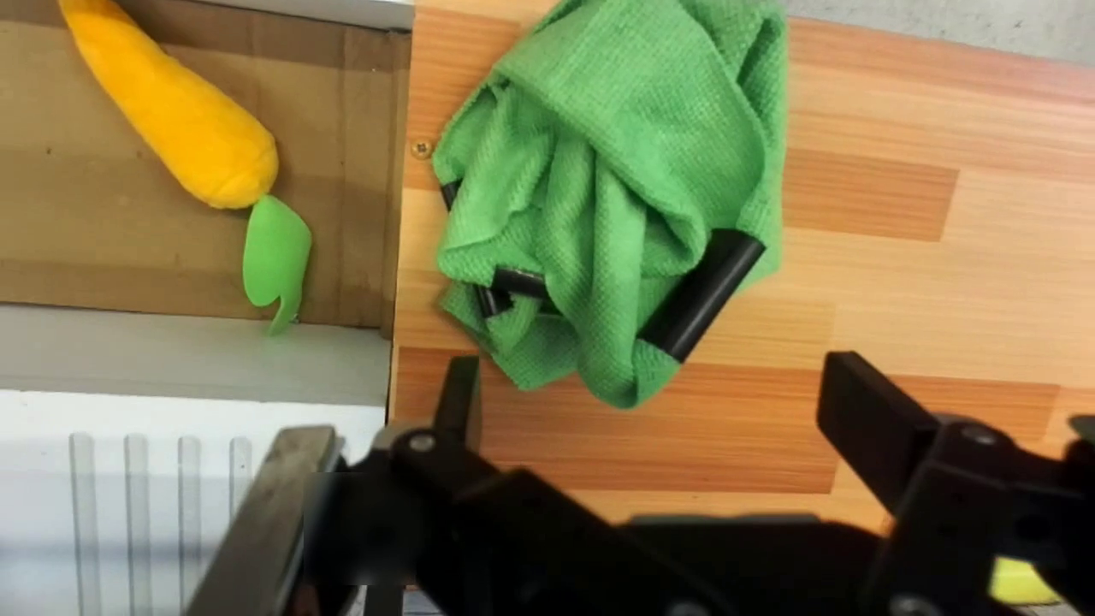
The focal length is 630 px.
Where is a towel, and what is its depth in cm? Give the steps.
Pixel: (617, 128)
Opposite edges: (446, 204), (781, 204)
Size in pixels = 781 − 446 = 335 px
Actual size ≈ 11.8 cm
Depth = focal length × actual size ÷ size in pixels = 630 × 11.8 ÷ 335 = 22.2 cm
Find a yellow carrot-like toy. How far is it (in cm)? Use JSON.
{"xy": [193, 138], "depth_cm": 26.6}
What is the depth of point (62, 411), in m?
0.233
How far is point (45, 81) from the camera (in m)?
0.279
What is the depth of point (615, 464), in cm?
27.2
